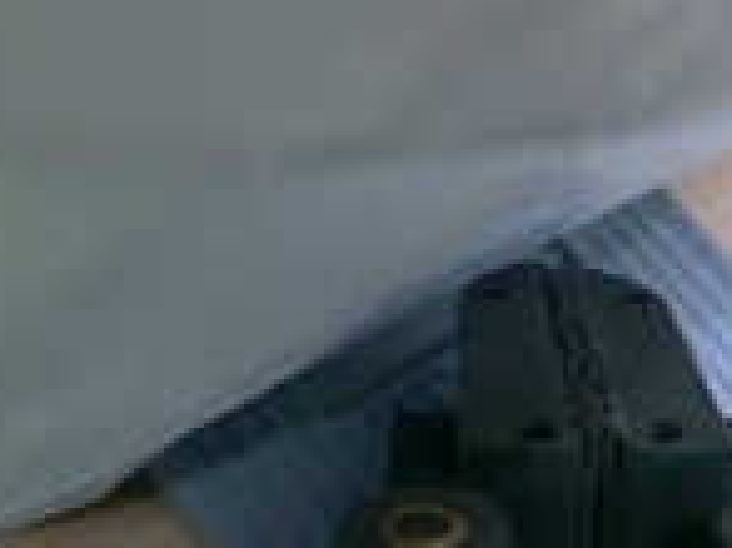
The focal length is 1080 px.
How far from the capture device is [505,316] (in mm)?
99

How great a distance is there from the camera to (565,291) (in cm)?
10.3

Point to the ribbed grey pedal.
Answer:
(704, 311)

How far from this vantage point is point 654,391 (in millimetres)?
82

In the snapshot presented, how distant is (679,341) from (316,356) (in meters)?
0.042

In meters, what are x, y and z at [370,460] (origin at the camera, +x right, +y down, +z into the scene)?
(0.001, 0.019, 0.111)

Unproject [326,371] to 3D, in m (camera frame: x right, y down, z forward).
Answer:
(-0.004, 0.011, 0.120)

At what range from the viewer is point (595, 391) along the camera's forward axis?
0.084m

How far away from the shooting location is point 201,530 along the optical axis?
0.121m

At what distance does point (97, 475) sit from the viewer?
123 mm

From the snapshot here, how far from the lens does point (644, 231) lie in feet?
0.448

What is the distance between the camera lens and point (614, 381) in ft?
0.277
